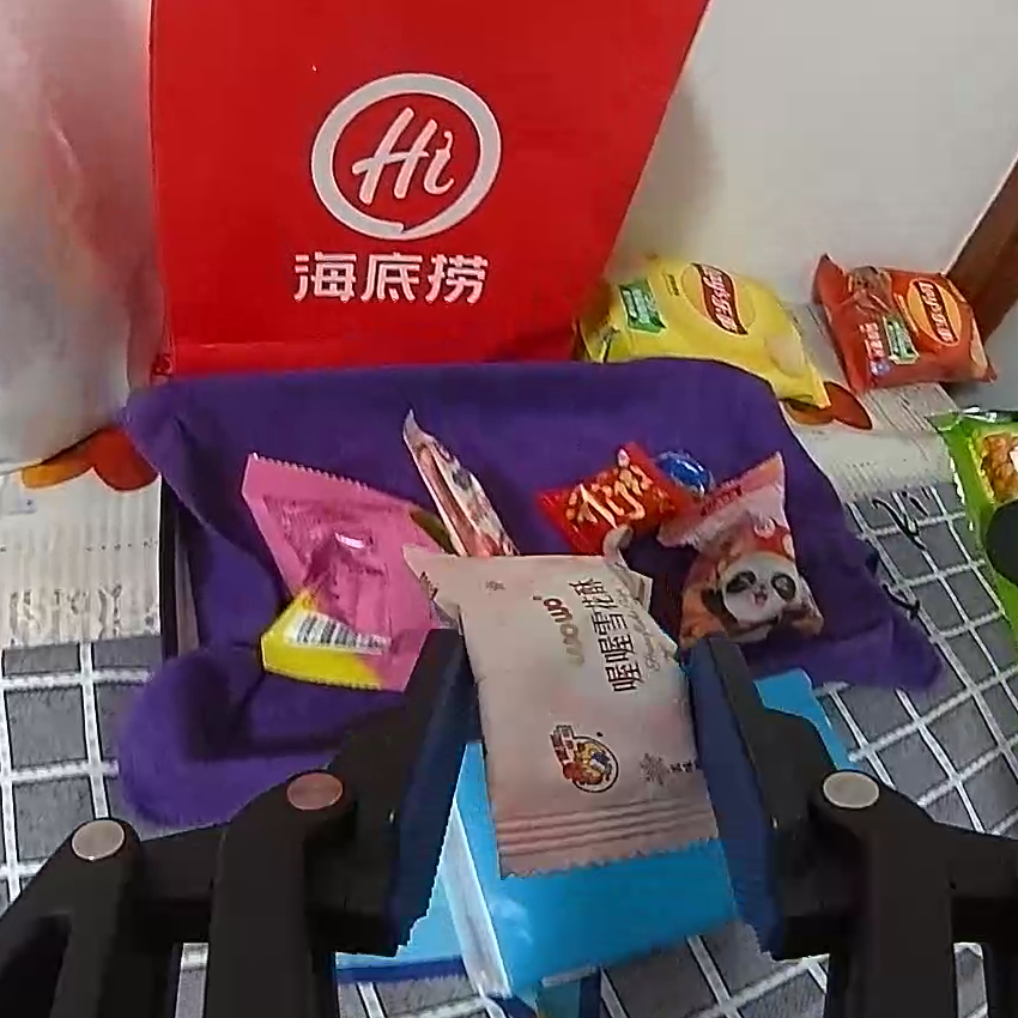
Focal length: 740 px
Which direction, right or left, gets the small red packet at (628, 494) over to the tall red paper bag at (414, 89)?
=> left
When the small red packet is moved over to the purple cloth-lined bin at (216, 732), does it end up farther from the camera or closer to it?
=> closer
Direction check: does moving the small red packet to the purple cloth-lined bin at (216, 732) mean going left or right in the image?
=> left
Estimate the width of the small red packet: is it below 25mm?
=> No
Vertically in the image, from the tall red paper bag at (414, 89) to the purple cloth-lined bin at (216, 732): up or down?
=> down
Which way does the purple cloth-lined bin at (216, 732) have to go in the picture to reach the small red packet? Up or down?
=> up
